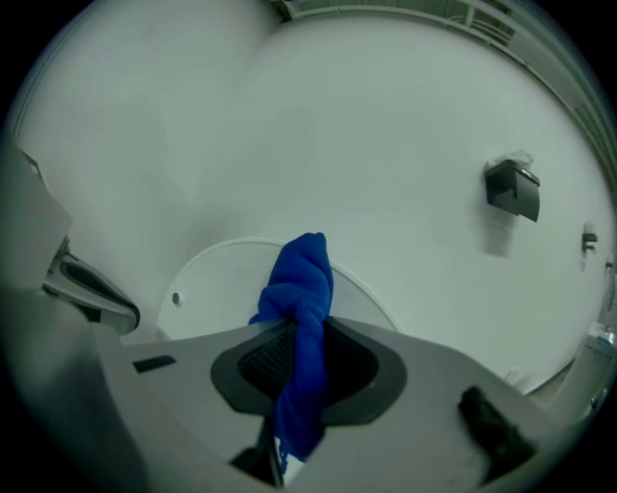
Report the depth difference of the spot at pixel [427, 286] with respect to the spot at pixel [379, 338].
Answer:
238 millimeters
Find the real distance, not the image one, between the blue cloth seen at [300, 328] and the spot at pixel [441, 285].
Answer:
397 millimeters
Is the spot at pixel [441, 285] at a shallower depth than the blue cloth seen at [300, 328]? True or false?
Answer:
false
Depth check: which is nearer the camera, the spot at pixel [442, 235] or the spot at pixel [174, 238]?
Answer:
the spot at pixel [442, 235]
